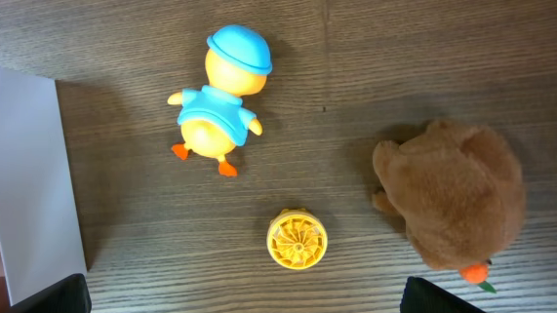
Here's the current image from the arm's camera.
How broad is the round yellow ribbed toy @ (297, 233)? around 50 millimetres
